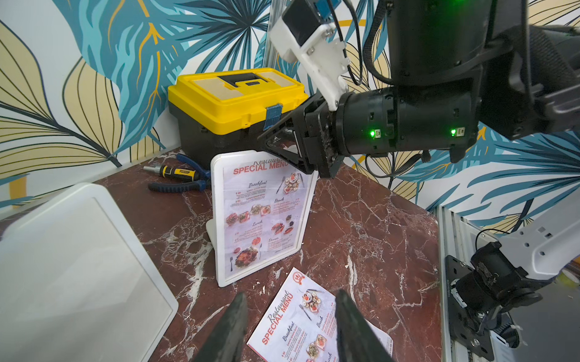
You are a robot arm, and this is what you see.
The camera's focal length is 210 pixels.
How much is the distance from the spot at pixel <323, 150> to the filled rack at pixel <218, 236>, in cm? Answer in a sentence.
The distance of the spot at pixel <323, 150> from the filled rack at pixel <218, 236> is about 18.7 cm.
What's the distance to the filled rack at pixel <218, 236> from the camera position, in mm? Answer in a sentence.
From where the picture was taken, the filled rack at pixel <218, 236> is about 285 mm away.
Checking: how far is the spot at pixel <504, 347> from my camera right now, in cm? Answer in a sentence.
Along the camera's viewing axis, the spot at pixel <504, 347> is 39.6 cm out.
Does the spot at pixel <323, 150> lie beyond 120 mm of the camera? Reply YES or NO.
YES
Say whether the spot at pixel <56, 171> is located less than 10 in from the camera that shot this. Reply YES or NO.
NO
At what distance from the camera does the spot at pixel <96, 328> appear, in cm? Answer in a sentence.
Seen from the camera, the spot at pixel <96, 328> lies at a depth of 19.2 cm.
